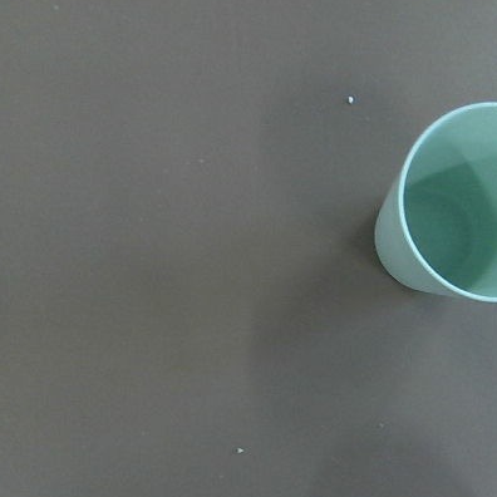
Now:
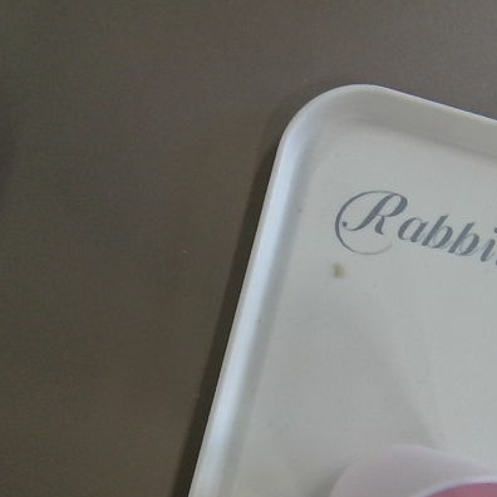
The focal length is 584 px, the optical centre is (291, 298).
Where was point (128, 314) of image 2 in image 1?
out of view
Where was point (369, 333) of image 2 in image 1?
out of view
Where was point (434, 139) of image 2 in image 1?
out of view
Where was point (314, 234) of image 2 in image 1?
out of view
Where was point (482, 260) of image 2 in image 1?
out of view
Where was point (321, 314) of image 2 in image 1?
out of view
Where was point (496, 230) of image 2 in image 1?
out of view
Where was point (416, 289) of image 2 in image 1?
out of view
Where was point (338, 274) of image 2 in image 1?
out of view
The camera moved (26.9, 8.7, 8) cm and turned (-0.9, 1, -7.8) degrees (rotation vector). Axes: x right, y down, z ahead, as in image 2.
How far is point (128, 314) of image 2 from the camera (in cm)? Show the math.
Match in image 1: out of view, so can't triangulate
Depth by eye ≈ 22.3 cm
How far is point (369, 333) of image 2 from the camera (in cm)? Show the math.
Match in image 1: out of view, so can't triangulate
Depth by eye ≈ 23.1 cm
